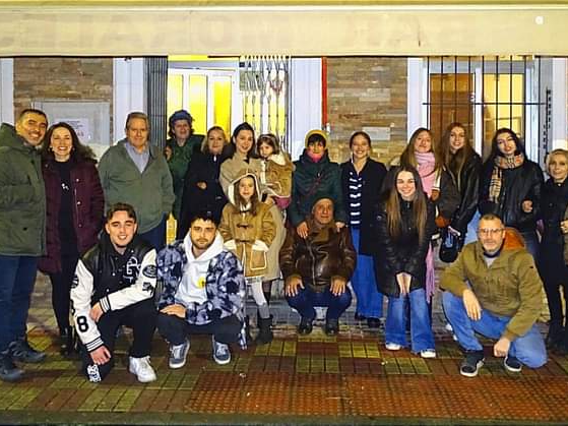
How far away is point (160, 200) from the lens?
6938 millimetres

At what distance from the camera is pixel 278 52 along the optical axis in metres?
5.31

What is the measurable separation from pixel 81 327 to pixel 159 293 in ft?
5.30

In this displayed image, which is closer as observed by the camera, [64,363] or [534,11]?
[534,11]

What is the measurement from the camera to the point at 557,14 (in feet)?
16.9

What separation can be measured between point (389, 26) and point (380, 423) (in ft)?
8.67

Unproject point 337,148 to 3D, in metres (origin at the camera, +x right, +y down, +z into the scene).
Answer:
(0.61, -0.73, 8.70)

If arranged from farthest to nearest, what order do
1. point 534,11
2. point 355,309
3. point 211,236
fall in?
point 355,309 → point 211,236 → point 534,11

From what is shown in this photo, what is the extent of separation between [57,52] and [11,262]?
1.67 metres

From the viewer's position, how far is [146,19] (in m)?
5.35

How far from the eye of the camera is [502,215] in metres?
6.70

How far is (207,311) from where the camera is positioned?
6160 mm

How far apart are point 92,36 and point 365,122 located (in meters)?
4.00

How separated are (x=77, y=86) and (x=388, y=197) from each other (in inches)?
166

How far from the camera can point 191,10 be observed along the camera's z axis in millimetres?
5360

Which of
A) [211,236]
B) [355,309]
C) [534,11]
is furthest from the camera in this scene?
[355,309]

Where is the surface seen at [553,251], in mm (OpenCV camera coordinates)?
(2297, 329, 6465)

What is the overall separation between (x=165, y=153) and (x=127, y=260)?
2.21 m

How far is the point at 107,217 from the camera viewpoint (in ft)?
19.7

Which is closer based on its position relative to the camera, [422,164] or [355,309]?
[422,164]

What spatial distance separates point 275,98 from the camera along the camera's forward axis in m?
9.02

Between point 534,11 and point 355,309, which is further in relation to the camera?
point 355,309

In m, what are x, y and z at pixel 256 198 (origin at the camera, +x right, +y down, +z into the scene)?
(-0.25, -0.13, 6.90)
